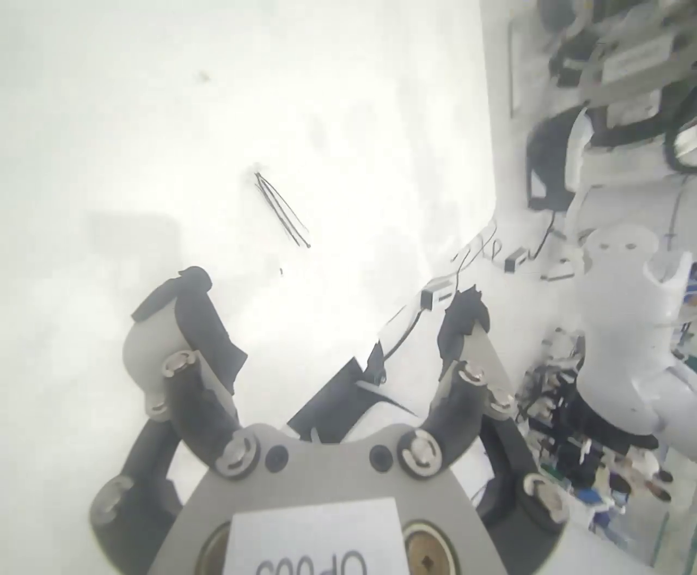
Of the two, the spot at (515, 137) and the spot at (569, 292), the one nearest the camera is the spot at (515, 137).
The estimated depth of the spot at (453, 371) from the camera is 0.083 m.
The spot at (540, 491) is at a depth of 0.065 m.
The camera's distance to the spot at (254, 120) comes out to 0.267 m.
